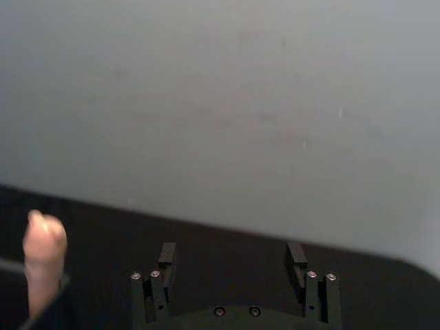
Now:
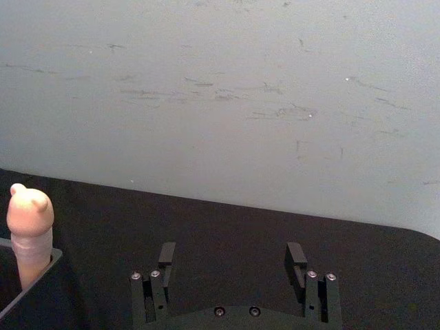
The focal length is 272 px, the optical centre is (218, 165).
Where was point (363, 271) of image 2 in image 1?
[356, 297]
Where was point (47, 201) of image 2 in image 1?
[62, 232]
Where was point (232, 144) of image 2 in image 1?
[229, 168]
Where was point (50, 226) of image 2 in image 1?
[63, 254]
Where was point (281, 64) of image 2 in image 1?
[278, 95]
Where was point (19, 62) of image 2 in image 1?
[26, 83]
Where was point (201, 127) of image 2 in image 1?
[200, 151]
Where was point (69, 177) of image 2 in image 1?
[67, 195]
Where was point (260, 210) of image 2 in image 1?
[255, 233]
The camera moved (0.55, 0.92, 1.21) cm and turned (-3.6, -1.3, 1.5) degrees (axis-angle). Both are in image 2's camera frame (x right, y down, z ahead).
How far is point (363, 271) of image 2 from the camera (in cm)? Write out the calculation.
In image 1: (356, 297)
Lens distortion: small
Without the rotation = (356, 297) rotated by (3.6, 1.3, -1.5) degrees = (363, 274)
Parallax in y = 274 − 271 = 3 px, too small to triangulate
Depth by eye ≈ 32.2 cm
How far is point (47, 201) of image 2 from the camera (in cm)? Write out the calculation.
In image 1: (62, 232)
Lens distortion: small
Without the rotation = (62, 232) rotated by (3.6, 1.3, -1.5) degrees = (74, 217)
Parallax in x = 74 − 47 = 27 px
Pixels from centre = 74 − 218 = -144 px
Depth = (focal length × move right − pixels from centre × move ahead) ÷ parallax = (272 × 0.55 − (-144) × 1.21) ÷ 27 = (149.6 − (-174.24)) ÷ 27 = 323.84 ÷ 27 = 12.0 cm
